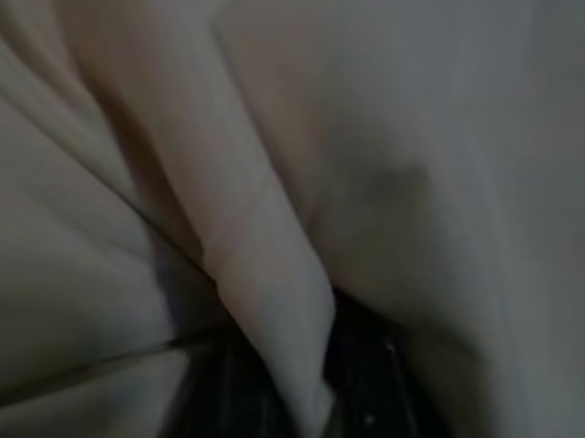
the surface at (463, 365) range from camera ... 2.9 in
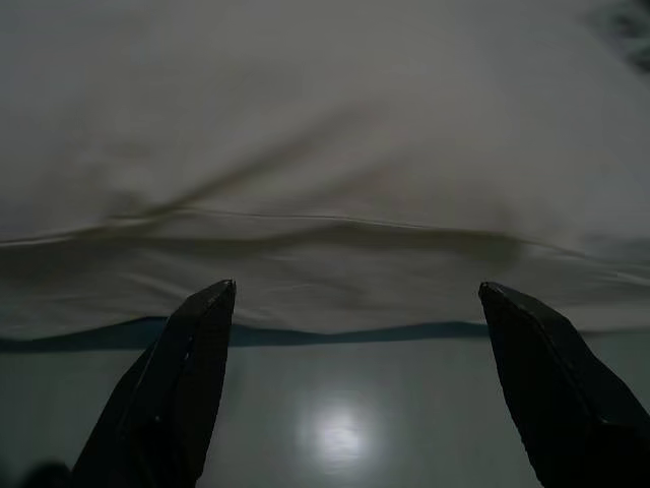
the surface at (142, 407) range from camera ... 2.7 in
